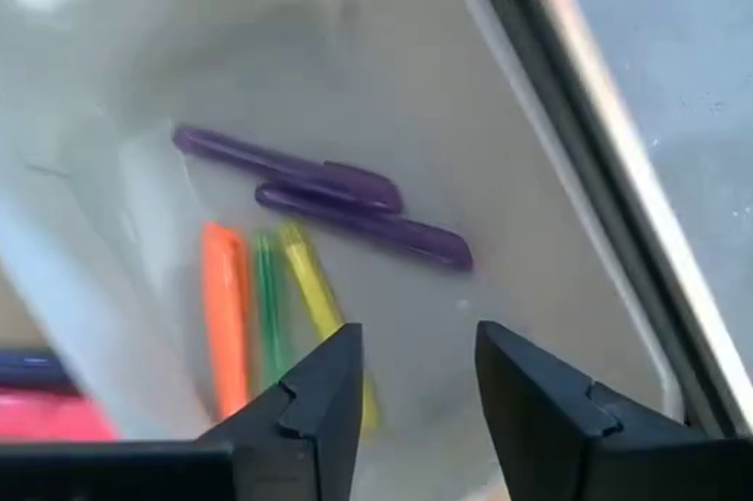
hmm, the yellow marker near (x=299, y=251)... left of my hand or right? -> Left
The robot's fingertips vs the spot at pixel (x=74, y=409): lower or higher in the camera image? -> Higher
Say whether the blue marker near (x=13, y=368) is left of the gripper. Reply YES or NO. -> YES
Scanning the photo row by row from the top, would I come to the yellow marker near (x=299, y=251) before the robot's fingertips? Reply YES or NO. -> YES
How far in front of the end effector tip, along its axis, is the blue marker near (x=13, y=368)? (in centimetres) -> About 4.5 cm
